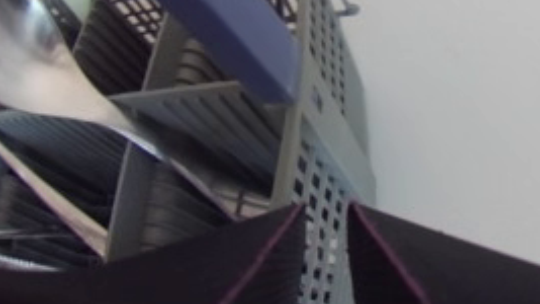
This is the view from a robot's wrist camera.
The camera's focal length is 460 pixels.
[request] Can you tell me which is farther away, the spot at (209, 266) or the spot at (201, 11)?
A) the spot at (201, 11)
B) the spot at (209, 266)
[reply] A) the spot at (201, 11)
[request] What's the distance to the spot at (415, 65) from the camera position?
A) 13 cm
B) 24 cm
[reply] B) 24 cm
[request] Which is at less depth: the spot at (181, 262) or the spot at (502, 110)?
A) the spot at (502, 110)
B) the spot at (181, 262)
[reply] B) the spot at (181, 262)
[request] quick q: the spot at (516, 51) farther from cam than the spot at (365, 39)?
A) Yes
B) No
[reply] B) No
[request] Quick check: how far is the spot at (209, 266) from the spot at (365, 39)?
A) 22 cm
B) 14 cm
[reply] A) 22 cm
